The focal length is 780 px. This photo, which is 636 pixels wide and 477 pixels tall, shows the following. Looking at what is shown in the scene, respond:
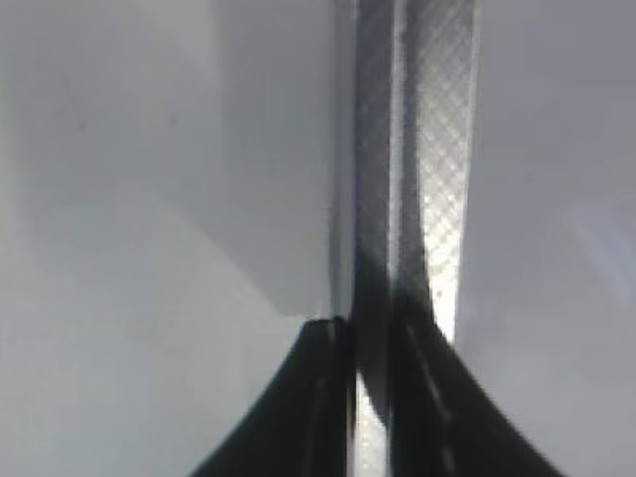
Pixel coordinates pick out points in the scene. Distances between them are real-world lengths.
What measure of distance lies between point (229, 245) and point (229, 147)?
1.7 cm

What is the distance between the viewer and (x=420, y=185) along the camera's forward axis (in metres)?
0.113

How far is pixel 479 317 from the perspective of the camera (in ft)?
0.418

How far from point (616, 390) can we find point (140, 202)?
0.277 feet

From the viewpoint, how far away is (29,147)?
11.6 centimetres

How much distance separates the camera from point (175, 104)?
11.0 cm

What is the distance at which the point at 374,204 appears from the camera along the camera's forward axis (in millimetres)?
114

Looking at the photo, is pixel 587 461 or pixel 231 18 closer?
pixel 231 18

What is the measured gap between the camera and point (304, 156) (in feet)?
0.370

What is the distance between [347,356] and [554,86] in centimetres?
4.7

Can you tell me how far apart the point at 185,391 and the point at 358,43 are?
7.1 cm

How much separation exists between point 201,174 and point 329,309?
31 millimetres

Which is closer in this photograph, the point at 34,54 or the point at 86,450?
the point at 34,54

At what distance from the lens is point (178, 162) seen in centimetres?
11.5

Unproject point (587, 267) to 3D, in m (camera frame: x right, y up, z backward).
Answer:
(0.042, -0.005, -0.121)

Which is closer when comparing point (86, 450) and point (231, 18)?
point (231, 18)

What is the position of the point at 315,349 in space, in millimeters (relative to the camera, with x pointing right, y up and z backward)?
(0, -15, -105)

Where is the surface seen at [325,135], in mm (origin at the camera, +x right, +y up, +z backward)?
(1, 15, -111)

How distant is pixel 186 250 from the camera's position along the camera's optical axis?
12.4cm

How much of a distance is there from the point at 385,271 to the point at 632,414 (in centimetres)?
5.3

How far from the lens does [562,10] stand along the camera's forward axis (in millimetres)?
99
